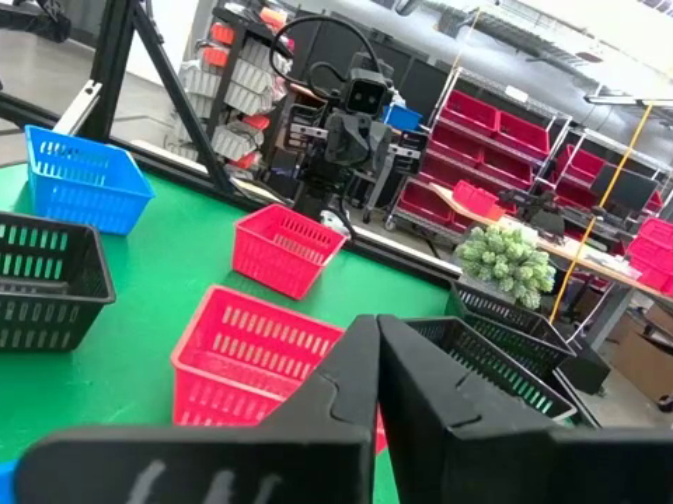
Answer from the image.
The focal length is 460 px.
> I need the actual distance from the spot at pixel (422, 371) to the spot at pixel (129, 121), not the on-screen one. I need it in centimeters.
Going straight from the spot at pixel (422, 371) to the spot at pixel (129, 121) covers 419.8 centimeters.
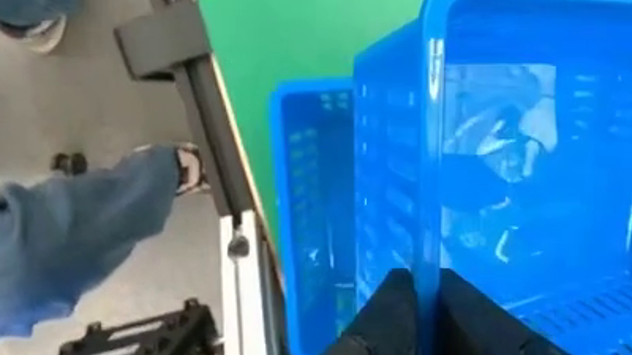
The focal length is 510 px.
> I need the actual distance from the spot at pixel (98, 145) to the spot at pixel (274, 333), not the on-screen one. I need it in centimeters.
Going straight from the spot at pixel (98, 145) to the spot at pixel (274, 333) covers 91.8 centimeters.
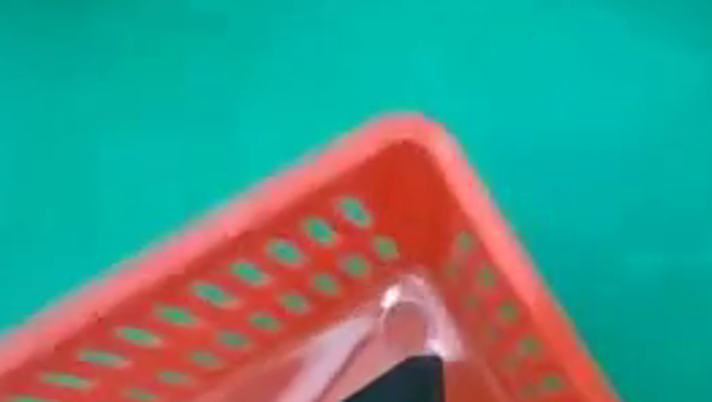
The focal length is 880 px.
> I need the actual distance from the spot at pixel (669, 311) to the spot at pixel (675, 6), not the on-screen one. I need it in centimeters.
Going straight from the spot at pixel (669, 311) to the spot at pixel (675, 6) covers 7.2 centimeters.
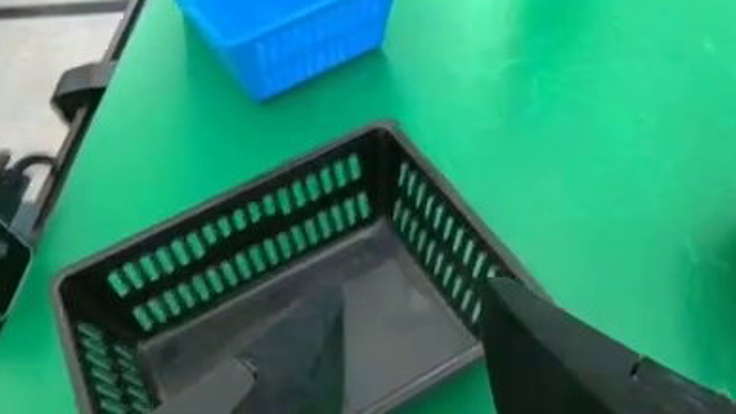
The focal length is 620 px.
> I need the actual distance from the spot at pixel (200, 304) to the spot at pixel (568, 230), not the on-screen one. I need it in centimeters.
Going straight from the spot at pixel (200, 304) to the spot at pixel (568, 230) covers 17.1 centimeters.
